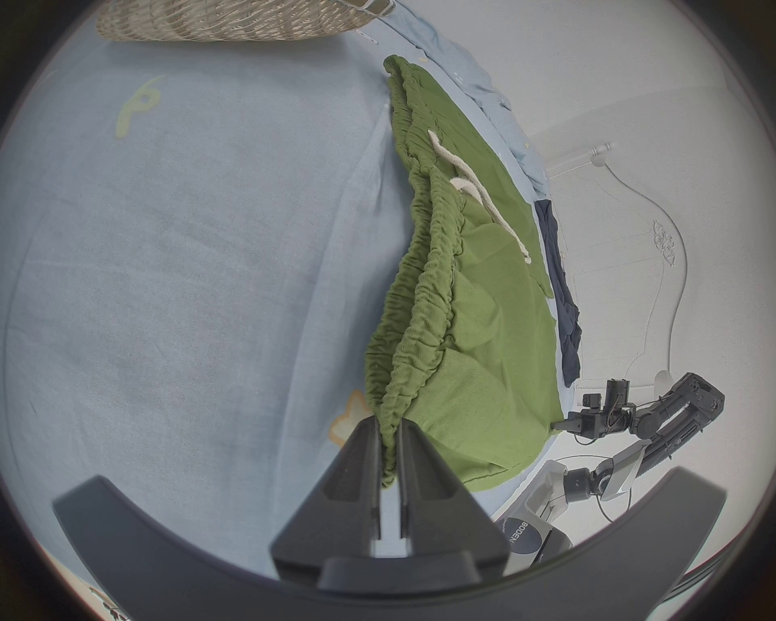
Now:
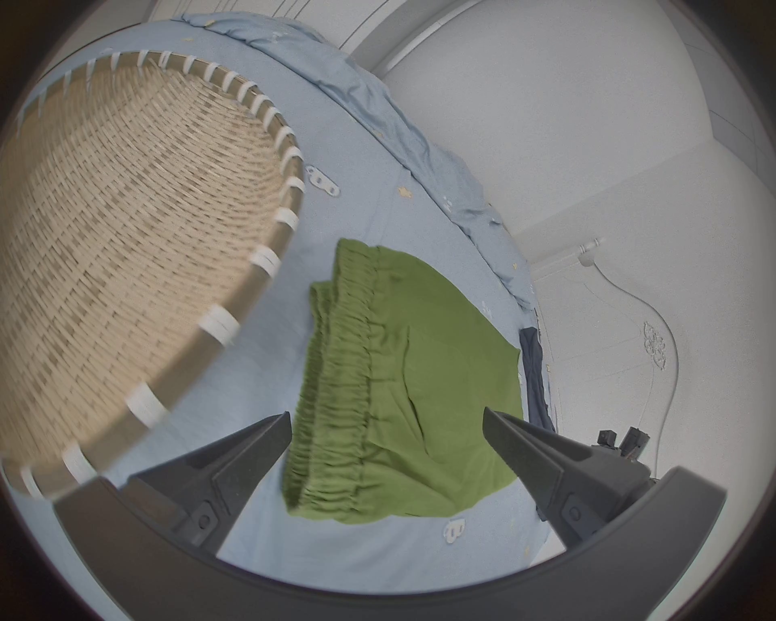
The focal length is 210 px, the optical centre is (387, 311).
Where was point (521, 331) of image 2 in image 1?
[536, 203]
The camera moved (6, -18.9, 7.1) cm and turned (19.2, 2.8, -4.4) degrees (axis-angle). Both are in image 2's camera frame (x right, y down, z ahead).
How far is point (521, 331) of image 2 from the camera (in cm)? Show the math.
Match in image 1: (536, 203)
Lens distortion: too large to triangulate
Depth by eye ≈ 62.8 cm
